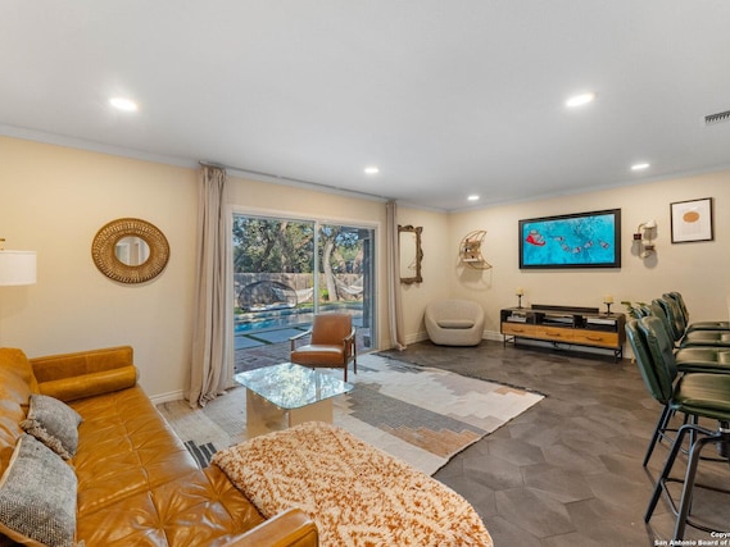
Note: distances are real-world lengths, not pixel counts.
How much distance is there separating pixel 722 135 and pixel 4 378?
5748 mm

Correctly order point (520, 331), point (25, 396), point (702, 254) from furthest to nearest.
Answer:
1. point (520, 331)
2. point (702, 254)
3. point (25, 396)

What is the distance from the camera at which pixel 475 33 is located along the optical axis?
1757 mm

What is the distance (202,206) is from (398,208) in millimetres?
3380

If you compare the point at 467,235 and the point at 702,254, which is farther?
the point at 467,235

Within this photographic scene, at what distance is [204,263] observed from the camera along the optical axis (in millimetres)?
3501

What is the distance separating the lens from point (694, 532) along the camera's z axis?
1704 millimetres

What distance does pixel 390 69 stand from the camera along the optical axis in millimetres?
2049

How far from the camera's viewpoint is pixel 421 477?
137cm

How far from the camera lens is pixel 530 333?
543 centimetres

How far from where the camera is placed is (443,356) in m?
5.14

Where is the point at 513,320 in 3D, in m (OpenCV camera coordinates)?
(2.45, 0.78, 5.64)

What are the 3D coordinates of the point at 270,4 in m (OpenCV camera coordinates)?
(-0.44, -1.24, 1.53)

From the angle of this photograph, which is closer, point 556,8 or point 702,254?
point 556,8

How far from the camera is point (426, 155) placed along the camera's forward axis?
3620mm

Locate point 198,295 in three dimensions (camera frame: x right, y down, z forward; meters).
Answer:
(-1.76, 0.23, 3.49)

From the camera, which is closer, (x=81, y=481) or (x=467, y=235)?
(x=81, y=481)

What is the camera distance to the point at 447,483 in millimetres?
2108

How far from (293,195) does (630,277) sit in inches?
192

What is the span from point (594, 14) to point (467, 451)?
2691 mm

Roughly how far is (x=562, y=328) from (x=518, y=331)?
0.63 meters

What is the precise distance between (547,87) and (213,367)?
3.78 meters

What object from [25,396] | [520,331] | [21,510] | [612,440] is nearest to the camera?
[21,510]
